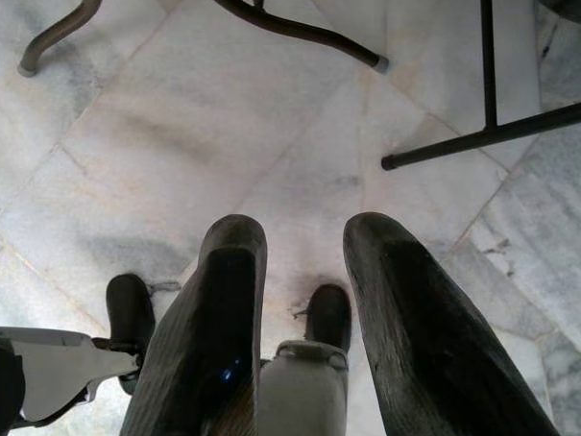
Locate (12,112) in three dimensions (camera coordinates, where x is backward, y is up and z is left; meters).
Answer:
(-0.689, 0.189, 0.500)

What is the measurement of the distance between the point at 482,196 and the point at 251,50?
473 mm

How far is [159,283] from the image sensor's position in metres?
0.656

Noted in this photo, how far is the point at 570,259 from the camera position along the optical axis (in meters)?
0.650

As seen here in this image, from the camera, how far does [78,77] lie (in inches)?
27.06

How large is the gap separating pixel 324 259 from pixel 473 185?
0.931 ft

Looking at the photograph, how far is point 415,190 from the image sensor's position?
0.657 meters

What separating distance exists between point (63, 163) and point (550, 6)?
2.339 ft

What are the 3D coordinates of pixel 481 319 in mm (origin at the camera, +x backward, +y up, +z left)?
(-65, -17, -32)

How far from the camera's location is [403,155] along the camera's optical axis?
623 millimetres

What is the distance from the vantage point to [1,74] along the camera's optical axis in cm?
69.5

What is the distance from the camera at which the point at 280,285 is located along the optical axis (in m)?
0.653

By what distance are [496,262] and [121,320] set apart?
622 mm

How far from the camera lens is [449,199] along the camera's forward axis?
25.84 inches

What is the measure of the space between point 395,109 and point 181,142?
14.75 inches

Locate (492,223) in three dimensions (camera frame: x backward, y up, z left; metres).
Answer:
(-0.654, -0.009, -0.341)

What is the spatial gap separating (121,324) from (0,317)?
0.230 metres

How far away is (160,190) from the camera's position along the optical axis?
2.186ft
